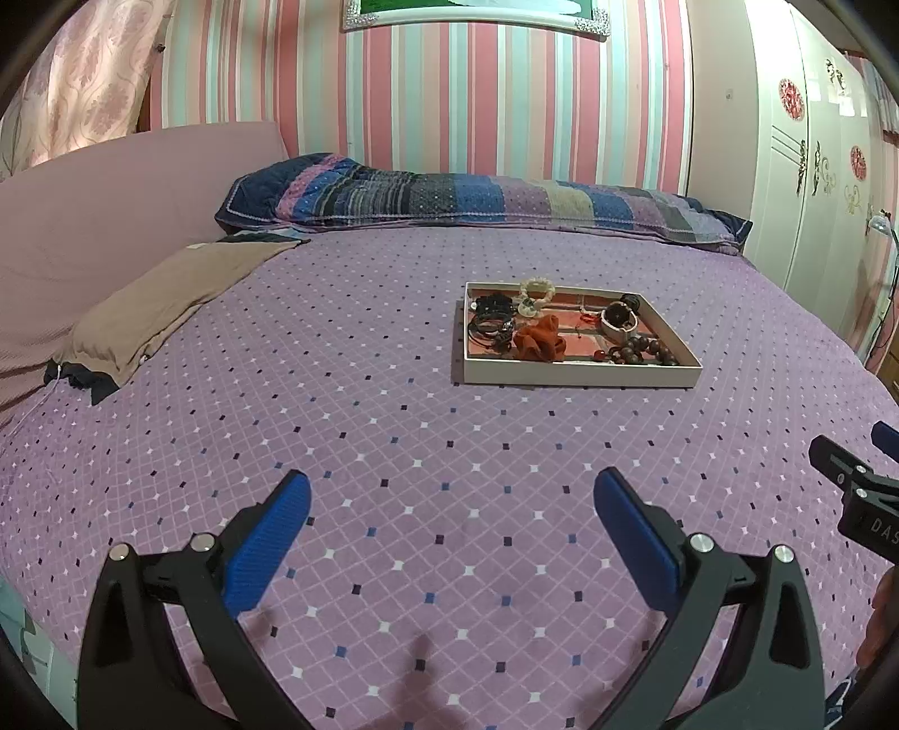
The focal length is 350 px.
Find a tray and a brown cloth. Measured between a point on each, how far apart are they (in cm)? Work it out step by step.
Tray: at (488, 368), depth ≈ 40.1 cm
Brown cloth: at (538, 343), depth ≈ 38.6 cm
Gap in the image plane ≈ 6.3 cm
Depth gap = 40.1 - 38.6 = 1.5 cm
Distance = √(gap in the image plane² + depth gap²) = √(6.3² + 1.5²) = 6.5 cm
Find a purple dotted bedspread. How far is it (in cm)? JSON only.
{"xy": [454, 584], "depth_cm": 21.5}
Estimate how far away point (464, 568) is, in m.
0.226
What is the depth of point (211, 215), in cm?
100.5
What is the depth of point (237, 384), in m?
0.402
